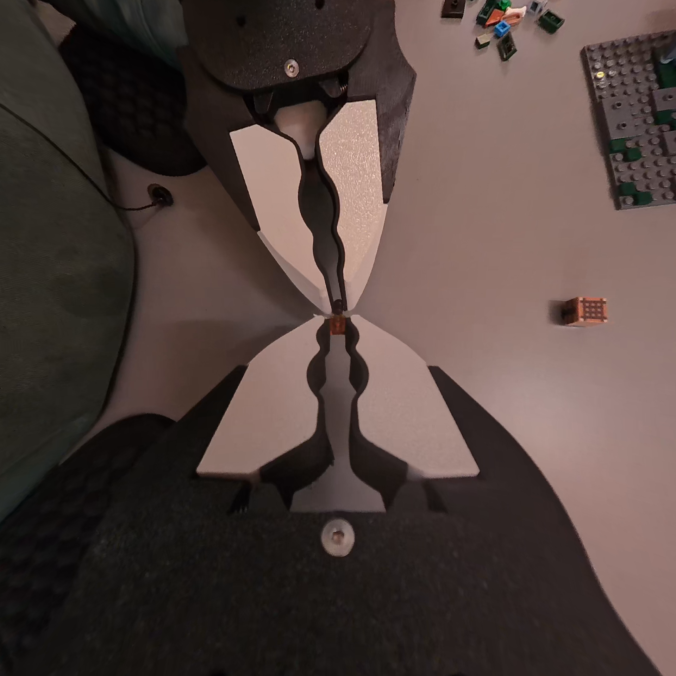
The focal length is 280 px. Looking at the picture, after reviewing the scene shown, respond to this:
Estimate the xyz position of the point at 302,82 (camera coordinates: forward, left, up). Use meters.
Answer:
(0.116, 0.014, 0.104)

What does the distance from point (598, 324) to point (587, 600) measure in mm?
188

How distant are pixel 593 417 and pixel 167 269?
318mm

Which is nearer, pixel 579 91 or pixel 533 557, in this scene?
pixel 533 557

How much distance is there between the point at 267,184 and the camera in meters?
0.13

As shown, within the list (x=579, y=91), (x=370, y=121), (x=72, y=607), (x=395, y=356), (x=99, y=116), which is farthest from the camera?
(x=99, y=116)

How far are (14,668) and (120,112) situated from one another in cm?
38.9

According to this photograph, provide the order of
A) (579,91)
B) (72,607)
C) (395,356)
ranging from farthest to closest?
(579,91) → (395,356) → (72,607)

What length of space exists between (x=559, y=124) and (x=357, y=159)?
0.19 meters

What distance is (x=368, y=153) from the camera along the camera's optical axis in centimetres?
12.5

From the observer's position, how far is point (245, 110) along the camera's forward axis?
0.12 meters

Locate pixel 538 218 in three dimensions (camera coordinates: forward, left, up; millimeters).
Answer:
(199, -140, 84)

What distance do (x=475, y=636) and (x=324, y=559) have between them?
0.02 meters

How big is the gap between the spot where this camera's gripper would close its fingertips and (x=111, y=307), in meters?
0.17

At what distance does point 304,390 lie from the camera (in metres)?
0.09

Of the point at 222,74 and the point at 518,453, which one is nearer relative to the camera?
the point at 518,453

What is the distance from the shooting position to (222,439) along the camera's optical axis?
7.1cm

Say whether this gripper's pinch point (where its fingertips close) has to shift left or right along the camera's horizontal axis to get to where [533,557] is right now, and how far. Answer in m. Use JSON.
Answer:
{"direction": "right", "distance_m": 0.034}

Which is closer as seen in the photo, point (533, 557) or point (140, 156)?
point (533, 557)

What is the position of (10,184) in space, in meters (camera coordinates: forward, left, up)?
(0.148, 0.170, 0.080)

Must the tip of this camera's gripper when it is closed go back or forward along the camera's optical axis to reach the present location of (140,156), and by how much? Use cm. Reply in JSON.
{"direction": "forward", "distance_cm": 8.3}

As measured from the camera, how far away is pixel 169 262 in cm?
22.5

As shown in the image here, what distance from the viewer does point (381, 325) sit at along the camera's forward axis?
201mm

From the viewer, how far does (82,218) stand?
18.0cm

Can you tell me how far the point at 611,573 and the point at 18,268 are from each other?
0.38 meters

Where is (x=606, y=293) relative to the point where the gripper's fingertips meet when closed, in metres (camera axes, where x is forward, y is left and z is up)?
(0.044, -0.177, 0.021)

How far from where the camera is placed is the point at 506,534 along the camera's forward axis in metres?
0.05
